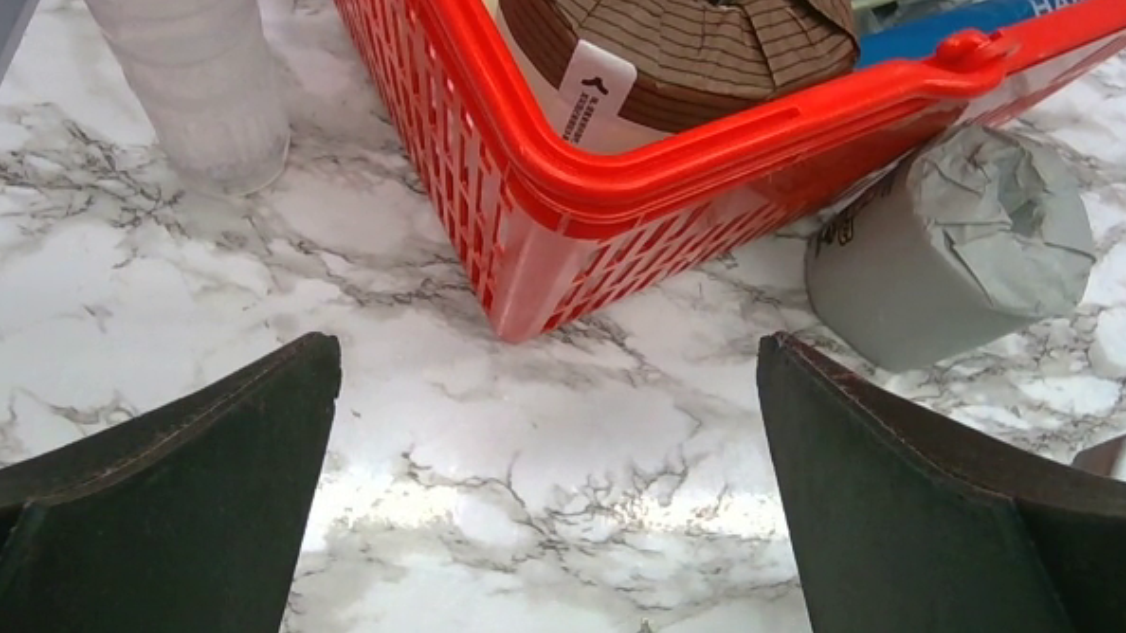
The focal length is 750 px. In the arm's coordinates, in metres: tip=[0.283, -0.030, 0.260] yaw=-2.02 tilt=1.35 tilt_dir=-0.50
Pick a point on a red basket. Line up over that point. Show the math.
Red basket: pixel (558, 228)
Going straight down, the gripper lands at: (459, 518)
Offset right in the picture ≈ 0.007 m
Offset up in the picture ≈ 0.041 m
Picture right, in the arm's axes = (cos(yaw), sin(yaw)) = (cos(-2.02), sin(-2.02)) = (-0.434, -0.901)
Picture up, in the arm's axes = (-sin(yaw), cos(yaw)) = (0.901, -0.434)
Move = offset right · picture right + offset up · picture up = 0.007 · (-0.434, -0.901) + 0.041 · (0.901, -0.434) = (0.034, -0.024) m
New position = tip + move = (0.283, -0.030) + (0.034, -0.024) = (0.317, -0.054) m
Distance to move = √(0.034² + (-0.024)²) = 0.042 m
Lined up before moving (within 0.02 m)? 0.042 ≥ 0.02, so no
